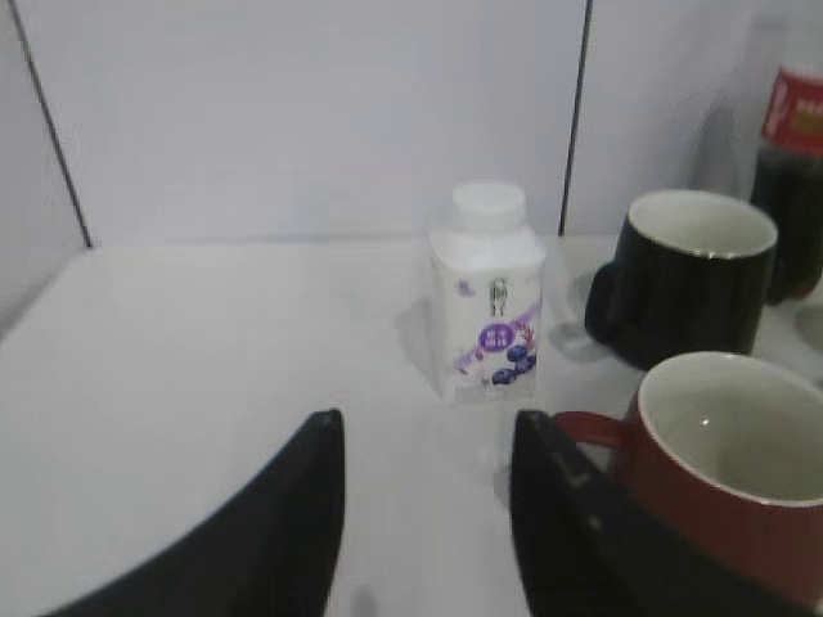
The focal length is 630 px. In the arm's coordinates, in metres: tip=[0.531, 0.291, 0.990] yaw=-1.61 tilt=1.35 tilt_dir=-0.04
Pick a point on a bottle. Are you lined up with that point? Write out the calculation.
Bottle: pixel (486, 251)
Spot straight below the gripper: below the image
Error right in the image ≈ 0.033 m
Error up in the image ≈ 0.195 m
Image right, in the arm's axes = (cos(yaw), sin(yaw)) = (cos(-1.61), sin(-1.61)) = (-0.039, -0.999)
Image up, in the arm's axes = (-sin(yaw), cos(yaw)) = (0.999, -0.039)
Move = error right × image right + error up × image up = 0.033 × (-0.039, -0.999) + 0.195 × (0.999, -0.039) = (0.194, -0.041) m
New position = tip + move = (0.531, 0.291) + (0.194, -0.041) = (0.725, 0.250) m
Distance to move = √(0.194² + (-0.041)²) = 0.198 m
Lined up (within 0.02 m)? 0.198 ≥ 0.02, so no
